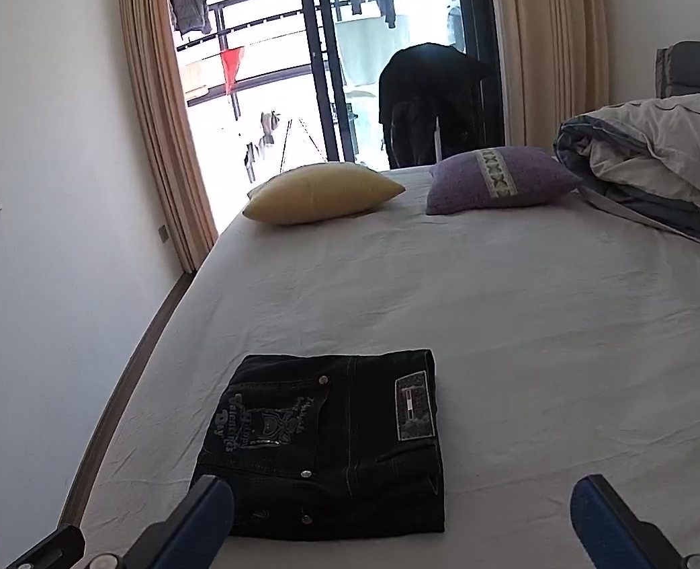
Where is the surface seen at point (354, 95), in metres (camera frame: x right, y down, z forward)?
(-0.001, -1.437, 2.912)

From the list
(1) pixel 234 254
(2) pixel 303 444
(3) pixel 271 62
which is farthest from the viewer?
(3) pixel 271 62

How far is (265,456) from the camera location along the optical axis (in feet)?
1.108

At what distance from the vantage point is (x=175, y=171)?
2.082 meters

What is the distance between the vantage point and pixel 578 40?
6.766 feet

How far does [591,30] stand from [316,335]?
9.446 ft

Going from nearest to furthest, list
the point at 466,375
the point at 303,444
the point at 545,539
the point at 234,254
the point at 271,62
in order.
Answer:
the point at 545,539, the point at 303,444, the point at 466,375, the point at 234,254, the point at 271,62

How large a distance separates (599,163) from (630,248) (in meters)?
0.307

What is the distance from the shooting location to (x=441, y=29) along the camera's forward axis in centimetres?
258.5

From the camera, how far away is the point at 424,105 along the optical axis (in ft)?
6.115

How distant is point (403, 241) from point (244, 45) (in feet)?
9.731

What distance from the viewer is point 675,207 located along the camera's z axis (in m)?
0.711

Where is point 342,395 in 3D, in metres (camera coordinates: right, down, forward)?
(-0.008, 0.106, 0.388)

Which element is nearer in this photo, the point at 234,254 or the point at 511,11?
the point at 234,254

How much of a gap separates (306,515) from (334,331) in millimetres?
307

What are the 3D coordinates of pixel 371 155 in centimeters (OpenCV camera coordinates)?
(14.8, -100.6, 309.6)

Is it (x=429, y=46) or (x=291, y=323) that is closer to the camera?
(x=291, y=323)

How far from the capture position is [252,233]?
102.2 cm

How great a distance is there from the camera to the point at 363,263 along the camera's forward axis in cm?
75.1

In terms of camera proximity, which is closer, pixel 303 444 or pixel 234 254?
pixel 303 444

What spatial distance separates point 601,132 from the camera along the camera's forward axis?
85.3 centimetres

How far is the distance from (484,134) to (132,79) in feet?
6.437

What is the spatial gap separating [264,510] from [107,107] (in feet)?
6.451
